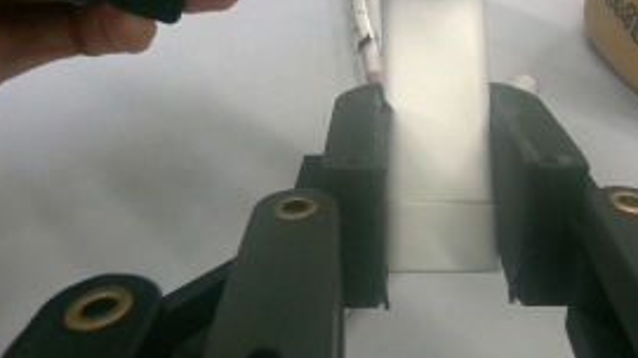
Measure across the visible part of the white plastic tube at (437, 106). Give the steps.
True span ~ 1.7 cm
Edge pixels: (395, 108), (489, 105)
Span in the image = sqrt((489 - 395)**2 + (108 - 105)**2) = 94 px
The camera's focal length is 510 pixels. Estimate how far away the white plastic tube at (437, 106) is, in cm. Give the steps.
Distance = focal length * true span / span in the image = 510 * 1.7 / 94 = 9.2 cm
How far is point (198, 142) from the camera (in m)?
0.208
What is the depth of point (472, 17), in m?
0.095
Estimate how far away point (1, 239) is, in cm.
18.4
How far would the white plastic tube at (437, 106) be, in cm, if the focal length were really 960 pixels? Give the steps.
Distance = focal length * true span / span in the image = 960 * 1.7 / 94 = 17.4 cm
